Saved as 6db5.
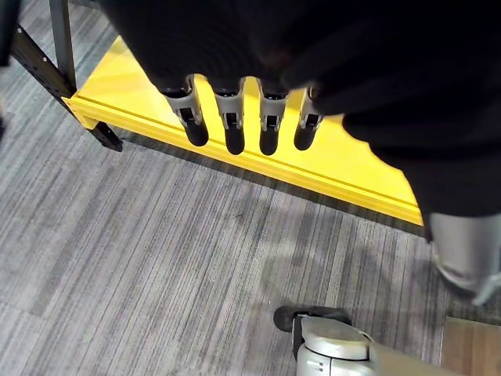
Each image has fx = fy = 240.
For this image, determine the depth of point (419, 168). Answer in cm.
About 6.3 cm.

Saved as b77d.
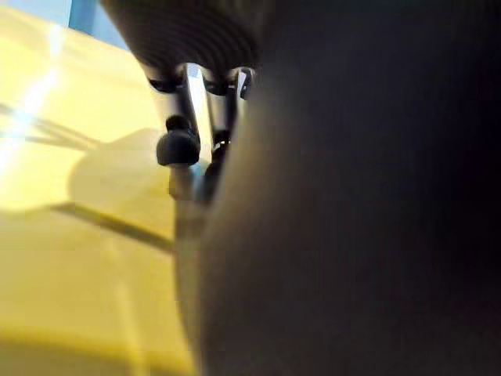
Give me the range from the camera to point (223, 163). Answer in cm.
About 9.2 cm.

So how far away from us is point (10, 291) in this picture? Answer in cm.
About 6.0 cm.

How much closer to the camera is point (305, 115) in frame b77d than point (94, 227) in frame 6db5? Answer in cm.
56.4 cm.

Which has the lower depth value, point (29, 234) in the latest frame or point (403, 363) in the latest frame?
Point (403, 363) in the latest frame.

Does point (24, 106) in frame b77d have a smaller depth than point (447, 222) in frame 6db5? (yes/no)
No.

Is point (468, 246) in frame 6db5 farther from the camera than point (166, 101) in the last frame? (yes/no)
No.

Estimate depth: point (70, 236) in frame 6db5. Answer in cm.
About 60.7 cm.

